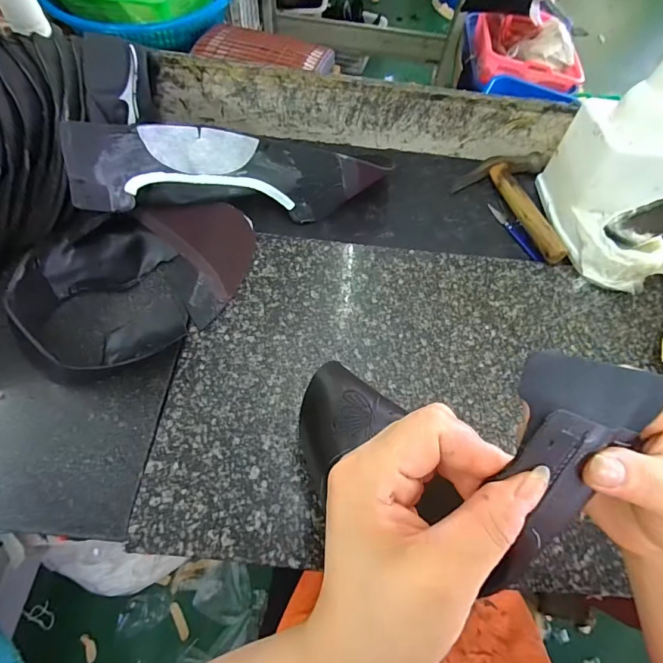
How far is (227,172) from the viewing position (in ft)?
1.648

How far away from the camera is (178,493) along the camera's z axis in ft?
1.162

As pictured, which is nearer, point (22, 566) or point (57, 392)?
point (57, 392)

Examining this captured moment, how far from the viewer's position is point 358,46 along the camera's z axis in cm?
169.3

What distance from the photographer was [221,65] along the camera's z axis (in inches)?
20.16

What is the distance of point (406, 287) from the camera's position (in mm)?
469

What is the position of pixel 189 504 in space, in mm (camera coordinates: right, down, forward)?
(-123, 150, 350)

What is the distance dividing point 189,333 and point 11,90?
28.0cm

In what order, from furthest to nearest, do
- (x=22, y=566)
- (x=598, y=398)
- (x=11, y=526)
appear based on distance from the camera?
(x=22, y=566) > (x=11, y=526) > (x=598, y=398)

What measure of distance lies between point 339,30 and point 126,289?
169.2 centimetres

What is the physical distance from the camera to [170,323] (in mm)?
423

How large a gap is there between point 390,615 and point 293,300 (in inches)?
13.48

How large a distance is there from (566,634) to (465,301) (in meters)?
0.935

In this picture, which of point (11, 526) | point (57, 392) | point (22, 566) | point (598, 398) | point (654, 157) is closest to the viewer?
point (598, 398)

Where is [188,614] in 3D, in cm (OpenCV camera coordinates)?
(-32.9, 64.9, 92.7)

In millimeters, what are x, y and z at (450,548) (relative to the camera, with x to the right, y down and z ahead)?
(43, 78, 145)

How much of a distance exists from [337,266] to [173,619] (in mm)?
925

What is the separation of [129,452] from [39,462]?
0.250 feet

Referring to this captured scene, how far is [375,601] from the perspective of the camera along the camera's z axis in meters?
0.145

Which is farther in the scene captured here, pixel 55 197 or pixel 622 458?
pixel 55 197

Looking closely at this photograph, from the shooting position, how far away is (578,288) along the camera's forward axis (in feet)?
1.580

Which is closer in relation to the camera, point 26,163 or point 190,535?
point 190,535

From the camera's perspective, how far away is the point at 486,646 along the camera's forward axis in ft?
1.301
